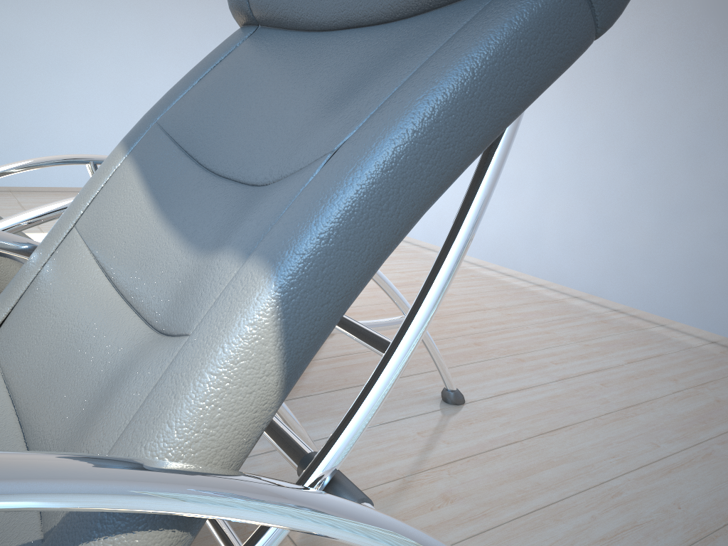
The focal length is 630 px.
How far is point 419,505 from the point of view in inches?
56.5

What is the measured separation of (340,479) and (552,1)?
46cm

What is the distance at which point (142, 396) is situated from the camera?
53cm

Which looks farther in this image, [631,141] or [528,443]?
[631,141]

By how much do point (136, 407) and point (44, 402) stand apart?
11.3 inches

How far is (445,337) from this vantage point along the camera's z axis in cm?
260

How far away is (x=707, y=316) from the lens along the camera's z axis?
2852 mm

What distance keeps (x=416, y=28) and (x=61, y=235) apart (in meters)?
0.61

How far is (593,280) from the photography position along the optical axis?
3339 mm

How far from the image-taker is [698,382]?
234 centimetres

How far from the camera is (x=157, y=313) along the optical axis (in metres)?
0.69

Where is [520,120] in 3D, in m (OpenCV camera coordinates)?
(0.14, -0.14, 0.58)

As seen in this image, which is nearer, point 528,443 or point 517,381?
point 528,443

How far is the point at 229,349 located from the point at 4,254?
976mm

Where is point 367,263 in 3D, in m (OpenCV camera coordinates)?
(0.00, -0.01, 0.51)

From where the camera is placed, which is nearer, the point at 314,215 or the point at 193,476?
the point at 193,476

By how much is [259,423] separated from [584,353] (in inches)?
89.8

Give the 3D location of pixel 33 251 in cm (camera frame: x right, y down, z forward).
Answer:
(-53, -3, 102)

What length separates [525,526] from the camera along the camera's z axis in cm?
139

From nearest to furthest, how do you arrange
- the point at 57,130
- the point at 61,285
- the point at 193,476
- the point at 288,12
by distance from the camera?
the point at 193,476 → the point at 61,285 → the point at 288,12 → the point at 57,130

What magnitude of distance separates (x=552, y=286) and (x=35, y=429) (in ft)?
10.5

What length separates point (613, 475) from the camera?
5.36ft

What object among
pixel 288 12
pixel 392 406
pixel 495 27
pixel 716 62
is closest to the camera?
pixel 495 27
